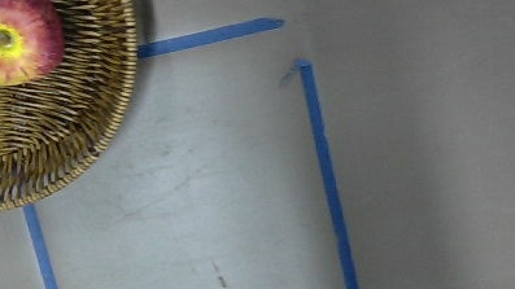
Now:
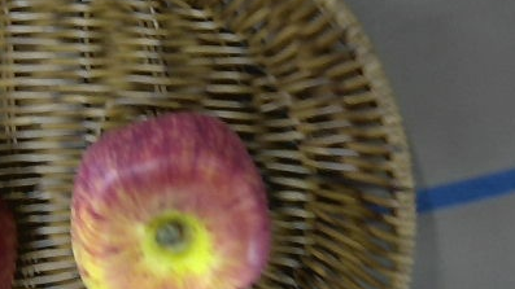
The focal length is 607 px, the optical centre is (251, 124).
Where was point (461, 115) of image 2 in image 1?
out of view
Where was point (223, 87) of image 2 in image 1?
out of view
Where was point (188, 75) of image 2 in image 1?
out of view
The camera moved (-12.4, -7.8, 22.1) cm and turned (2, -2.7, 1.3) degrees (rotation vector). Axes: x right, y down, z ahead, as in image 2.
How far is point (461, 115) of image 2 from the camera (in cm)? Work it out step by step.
In image 1: out of view, so can't triangulate
Depth ~ 25.8 cm
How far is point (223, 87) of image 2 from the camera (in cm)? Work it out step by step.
In image 1: out of view, so can't triangulate
Depth ~ 25.8 cm
